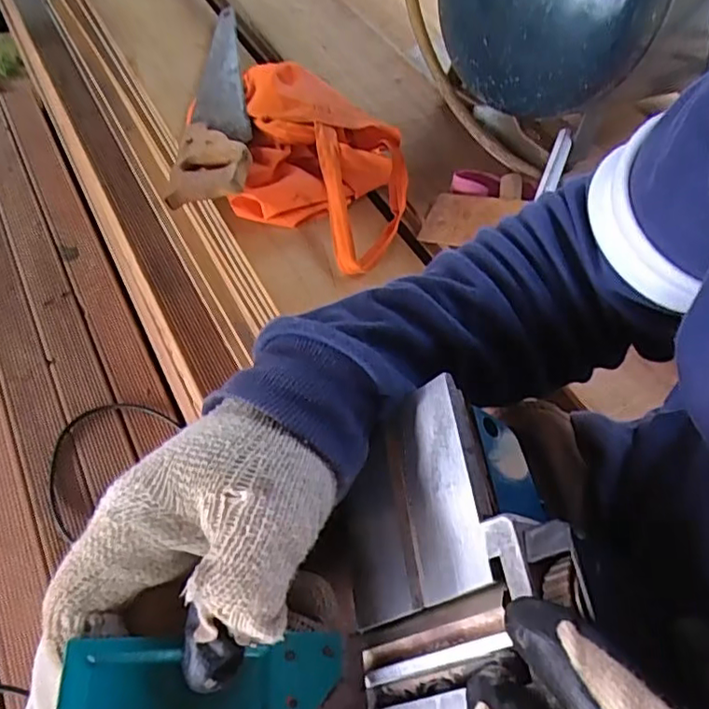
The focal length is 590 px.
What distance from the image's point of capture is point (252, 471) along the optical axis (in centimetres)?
22.0

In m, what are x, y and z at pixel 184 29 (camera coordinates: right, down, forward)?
(-0.298, -0.569, 1.036)

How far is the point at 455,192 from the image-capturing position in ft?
2.44

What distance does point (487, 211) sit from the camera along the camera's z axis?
0.71 metres

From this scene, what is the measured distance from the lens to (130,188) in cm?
101.9

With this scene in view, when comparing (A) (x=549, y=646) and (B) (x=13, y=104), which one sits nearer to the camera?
(A) (x=549, y=646)

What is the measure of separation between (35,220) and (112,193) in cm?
24.6

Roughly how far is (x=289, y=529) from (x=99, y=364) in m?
0.81

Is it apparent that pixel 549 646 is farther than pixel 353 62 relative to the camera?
No

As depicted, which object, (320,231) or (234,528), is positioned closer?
(234,528)

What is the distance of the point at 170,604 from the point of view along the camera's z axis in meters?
0.23

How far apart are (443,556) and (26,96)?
5.512 feet

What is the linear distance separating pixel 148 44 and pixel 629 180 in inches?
37.80

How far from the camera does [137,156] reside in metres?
0.99

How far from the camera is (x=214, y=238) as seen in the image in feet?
2.50

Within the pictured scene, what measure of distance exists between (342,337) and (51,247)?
1013 millimetres

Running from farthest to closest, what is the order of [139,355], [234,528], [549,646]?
[139,355] > [234,528] > [549,646]

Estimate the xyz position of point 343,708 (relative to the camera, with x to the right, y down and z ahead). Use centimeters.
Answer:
(-0.4, 13.5, 22.6)

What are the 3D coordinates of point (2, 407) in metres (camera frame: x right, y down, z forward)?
(-0.523, 0.078, 0.878)

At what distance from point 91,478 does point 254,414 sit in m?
0.67

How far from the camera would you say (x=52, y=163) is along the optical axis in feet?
4.14

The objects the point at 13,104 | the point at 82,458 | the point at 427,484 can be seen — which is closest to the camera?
the point at 427,484

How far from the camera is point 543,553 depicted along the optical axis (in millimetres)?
196
